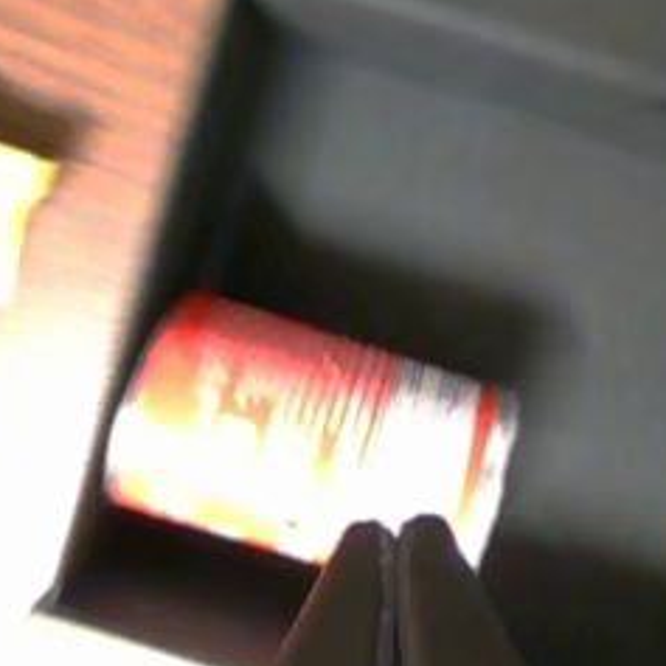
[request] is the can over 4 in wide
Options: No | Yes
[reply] No
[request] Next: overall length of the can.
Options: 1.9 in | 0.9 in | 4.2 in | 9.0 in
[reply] 4.2 in
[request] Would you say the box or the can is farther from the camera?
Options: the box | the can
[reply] the box
